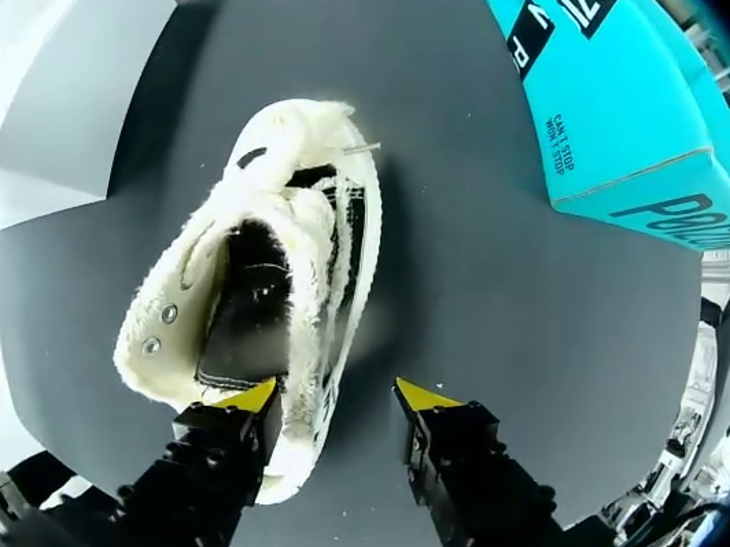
The camera's distance to the spot at x=383, y=115 comes out to 19.3 centimetres.
Measured from the camera, the spot at x=501, y=241 is 19.4 centimetres away.
The direct distance between the spot at x=469, y=332 and the spot at x=383, y=115 works out to 16.9 centimetres.
The camera's distance to the spot at x=469, y=332 comes out to 19.2 centimetres.
